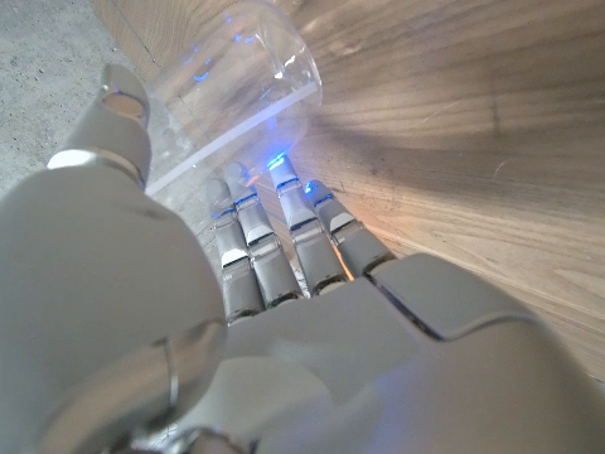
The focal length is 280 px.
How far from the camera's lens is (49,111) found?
1.952ft

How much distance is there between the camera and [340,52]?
0.17 meters

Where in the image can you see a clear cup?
(247, 76)

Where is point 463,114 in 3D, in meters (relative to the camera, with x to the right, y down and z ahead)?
(0.073, -0.048, 0.138)

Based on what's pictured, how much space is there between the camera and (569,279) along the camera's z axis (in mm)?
156

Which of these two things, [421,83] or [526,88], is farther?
[421,83]

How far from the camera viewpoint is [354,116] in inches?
7.62

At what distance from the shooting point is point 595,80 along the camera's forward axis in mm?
99

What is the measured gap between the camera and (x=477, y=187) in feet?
0.52

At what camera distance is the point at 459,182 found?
166 mm

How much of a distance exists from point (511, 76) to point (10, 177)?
872 mm

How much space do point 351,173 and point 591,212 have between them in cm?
14.6

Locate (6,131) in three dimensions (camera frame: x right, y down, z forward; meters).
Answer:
(-0.641, -0.190, 0.563)

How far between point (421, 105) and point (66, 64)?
785mm

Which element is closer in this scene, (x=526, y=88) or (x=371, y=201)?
(x=526, y=88)

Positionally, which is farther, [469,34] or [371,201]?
[371,201]

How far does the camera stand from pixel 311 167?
0.963 ft

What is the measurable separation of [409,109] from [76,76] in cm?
77.1
